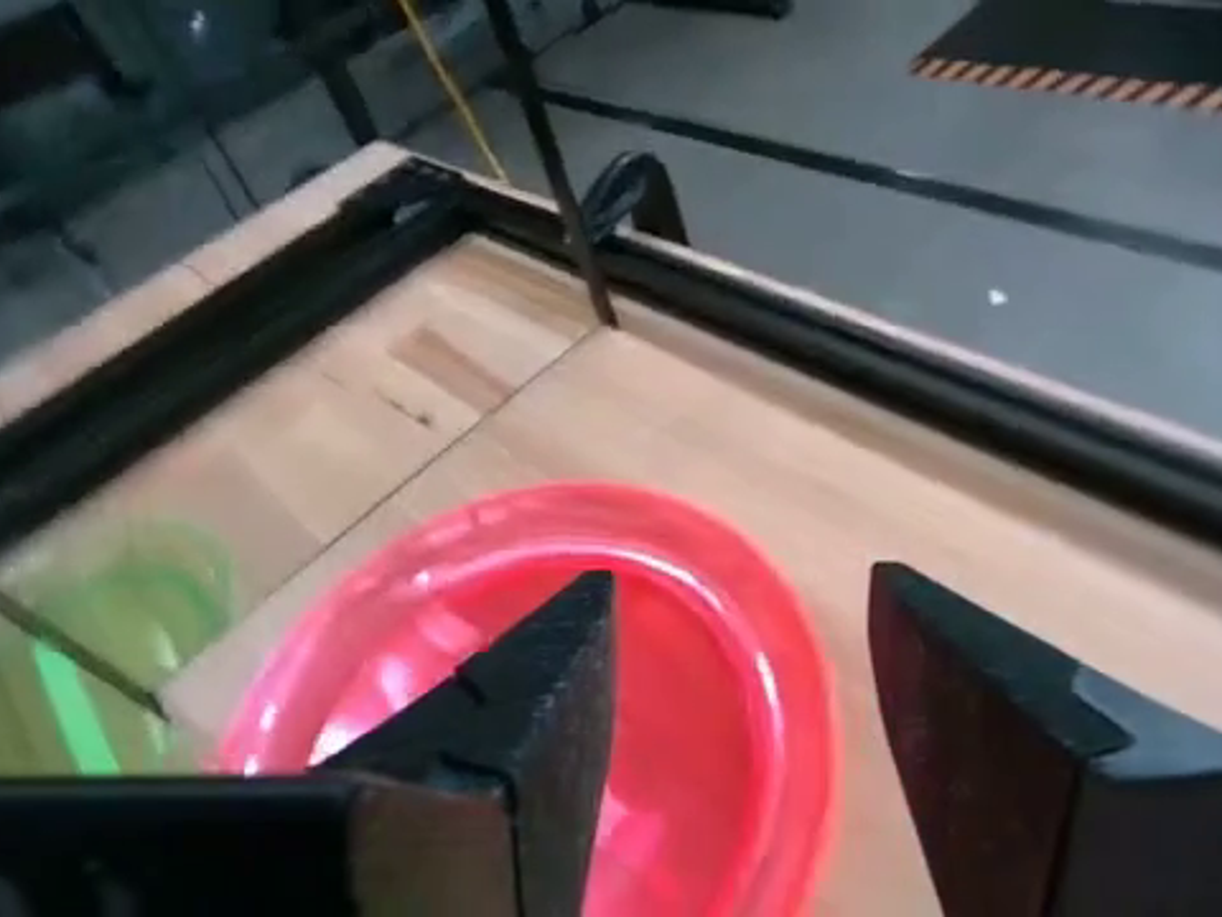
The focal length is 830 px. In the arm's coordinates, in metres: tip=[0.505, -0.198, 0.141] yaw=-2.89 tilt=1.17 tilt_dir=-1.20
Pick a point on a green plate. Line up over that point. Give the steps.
Green plate: at (29, 648)
Where the gripper would land: below the picture
Error right in the picture: about -0.314 m
Error up in the picture: about 0.120 m
Picture right, in the arm's axes = (cos(yaw), sin(yaw)) = (cos(-2.89), sin(-2.89)) = (-0.969, -0.249)
Picture up, in the arm's axes = (-sin(yaw), cos(yaw)) = (0.249, -0.969)
Move = error right * picture right + error up * picture up = -0.314 * (-0.969, -0.249) + 0.120 * (0.249, -0.969) = (0.334, -0.038) m
Target = tip + move = (0.505, -0.198) + (0.334, -0.038) = (0.839, -0.236) m
Distance to move = sqrt(0.334^2 + (-0.038)^2) = 0.336 m
Already lined up (within 0.02 m)? 0.336 >= 0.02, so no
